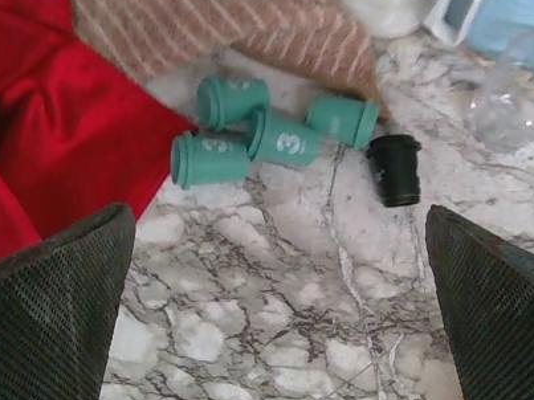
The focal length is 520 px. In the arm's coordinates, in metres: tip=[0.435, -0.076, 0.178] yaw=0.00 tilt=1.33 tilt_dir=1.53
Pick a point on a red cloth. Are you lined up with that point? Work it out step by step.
Red cloth: pixel (1, 131)
Where the gripper would land if it went straight down: (228, 309)
Gap right in the picture ≈ -0.145 m
Gap up in the picture ≈ 0.101 m
Picture right, in the arm's axes = (cos(yaw), sin(yaw)) = (cos(0.00), sin(0.00)) = (1.000, 0.000)
Picture up, in the arm's axes = (-sin(yaw), cos(yaw)) = (0.000, 1.000)
Move = gap right × picture right + gap up × picture up = -0.145 × (1.000, 0.000) + 0.101 × (0.000, 1.000) = (-0.145, 0.101) m
Goal = tip + move = (0.435, -0.076) + (-0.145, 0.101) = (0.290, 0.025) m
Distance to move = √((-0.145)² + 0.101²) = 0.177 m
Lined up (within 0.02 m)? 0.177 ≥ 0.02, so no
